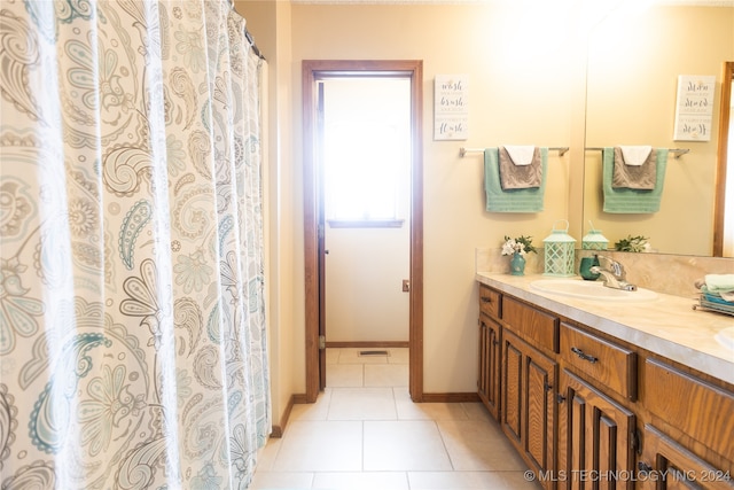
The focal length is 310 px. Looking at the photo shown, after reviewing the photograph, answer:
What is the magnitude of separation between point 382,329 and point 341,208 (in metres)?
1.27

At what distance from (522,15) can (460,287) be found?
180cm

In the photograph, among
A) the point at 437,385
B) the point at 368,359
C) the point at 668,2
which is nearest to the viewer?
the point at 668,2

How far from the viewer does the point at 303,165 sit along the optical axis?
2047mm

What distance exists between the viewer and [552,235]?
1910mm

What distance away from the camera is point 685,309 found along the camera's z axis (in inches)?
42.2

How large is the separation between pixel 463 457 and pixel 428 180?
1.55m

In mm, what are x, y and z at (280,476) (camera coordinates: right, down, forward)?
(-394, 1055, 1421)

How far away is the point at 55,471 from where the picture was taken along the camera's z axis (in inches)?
20.3

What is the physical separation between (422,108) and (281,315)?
1557mm

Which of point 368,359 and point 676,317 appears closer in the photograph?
point 676,317

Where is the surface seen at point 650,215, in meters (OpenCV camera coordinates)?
(1.37, -0.14, 1.50)

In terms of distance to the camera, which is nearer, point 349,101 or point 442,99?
point 442,99

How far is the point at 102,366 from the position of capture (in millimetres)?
635

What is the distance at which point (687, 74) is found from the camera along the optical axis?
1309 mm

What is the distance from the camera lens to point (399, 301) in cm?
307

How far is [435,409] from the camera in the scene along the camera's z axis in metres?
1.98

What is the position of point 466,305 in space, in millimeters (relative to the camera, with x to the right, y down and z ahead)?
(656, 402, 2064)

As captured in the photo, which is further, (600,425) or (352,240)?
(352,240)

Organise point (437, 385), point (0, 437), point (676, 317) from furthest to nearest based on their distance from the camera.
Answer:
point (437, 385), point (676, 317), point (0, 437)

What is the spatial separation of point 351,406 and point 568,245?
167 centimetres

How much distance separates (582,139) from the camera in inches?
75.6

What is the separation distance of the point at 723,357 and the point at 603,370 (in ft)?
1.16
